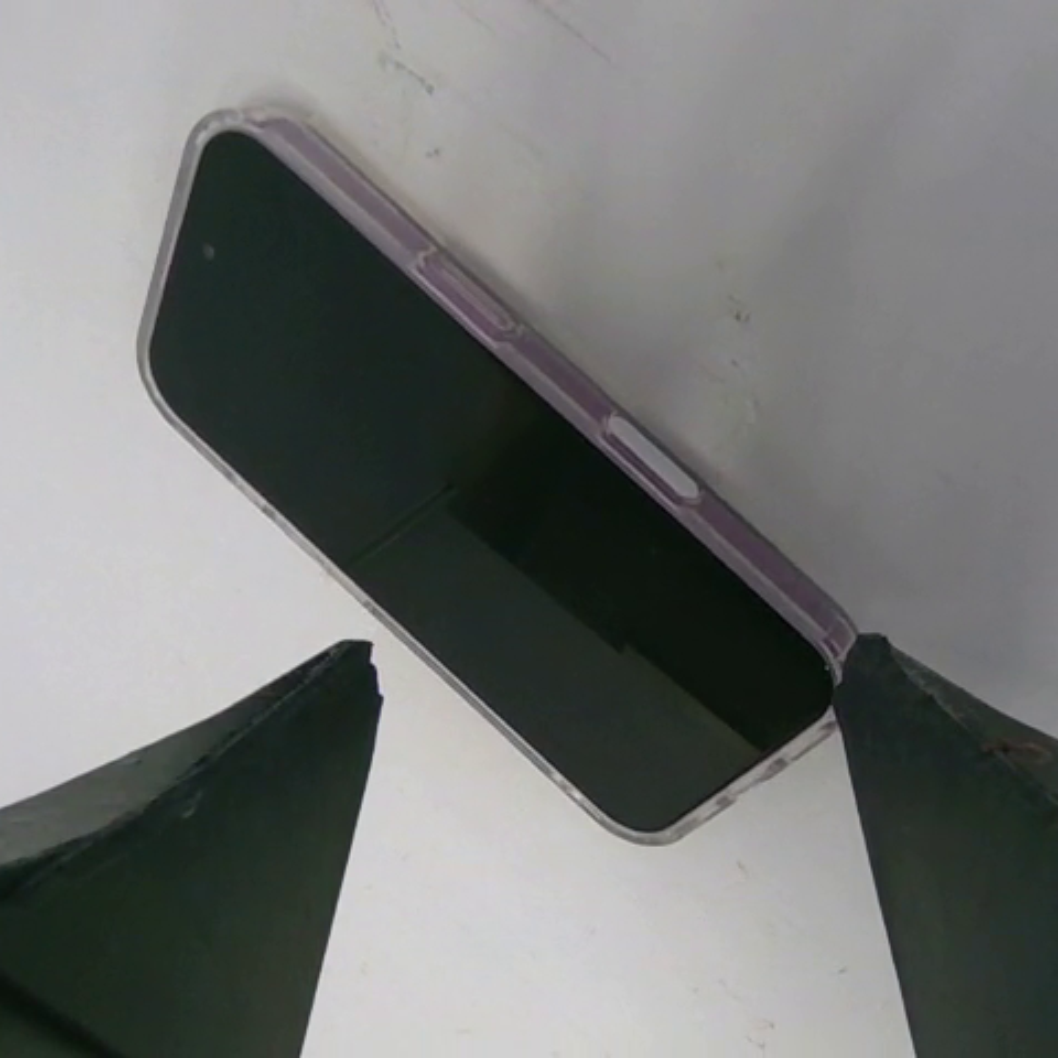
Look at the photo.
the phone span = 16.2 centimeters
